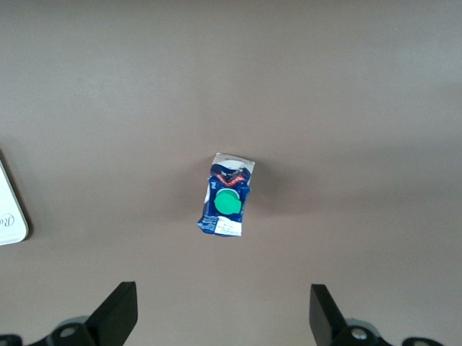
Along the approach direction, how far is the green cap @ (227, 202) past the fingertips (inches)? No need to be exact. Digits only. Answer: 9
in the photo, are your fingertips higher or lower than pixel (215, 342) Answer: higher
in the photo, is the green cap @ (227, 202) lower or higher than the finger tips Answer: higher
